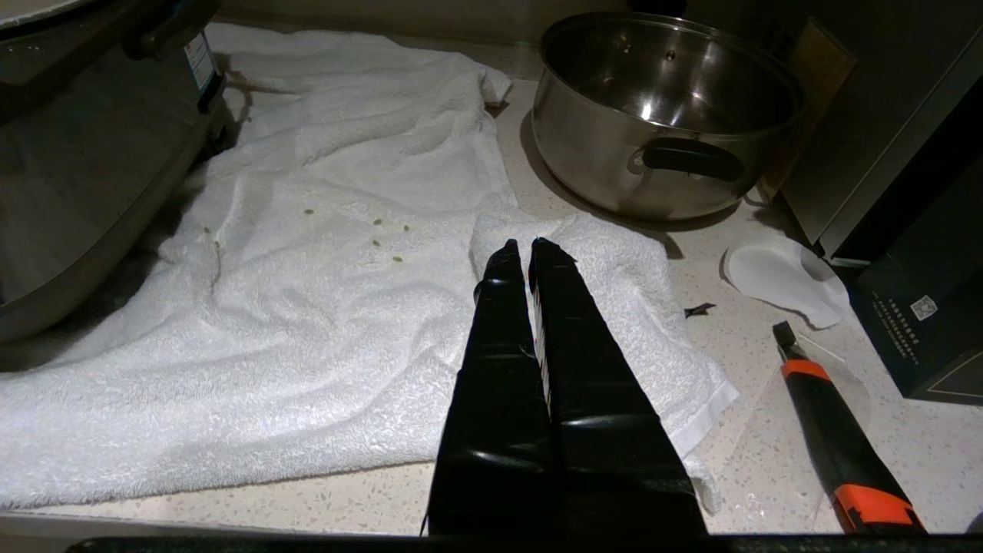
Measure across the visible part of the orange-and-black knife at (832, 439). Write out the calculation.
Real span ~ 3.9 cm
Edges: (810, 454), (858, 424)
Span in the image = sqrt((858 - 810)**2 + (454 - 424)**2) = 57 px
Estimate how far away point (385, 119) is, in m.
0.52
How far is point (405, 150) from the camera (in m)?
0.51
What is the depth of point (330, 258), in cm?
39.9
